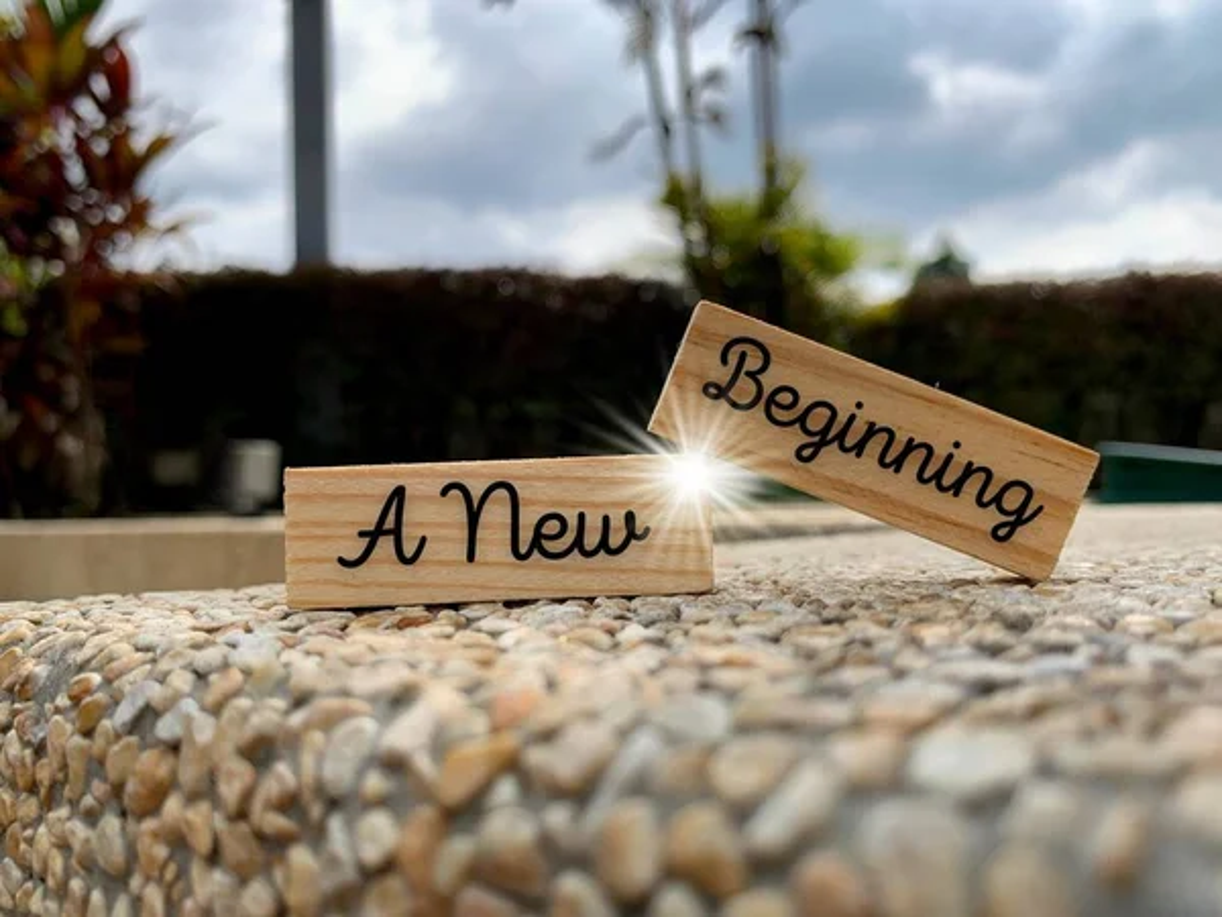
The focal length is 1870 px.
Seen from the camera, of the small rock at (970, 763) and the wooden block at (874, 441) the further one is the wooden block.
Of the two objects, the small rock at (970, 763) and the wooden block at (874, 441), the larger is the wooden block.
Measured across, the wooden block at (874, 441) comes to 24 millimetres.
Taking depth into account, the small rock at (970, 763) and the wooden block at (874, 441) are 78 millimetres apart.
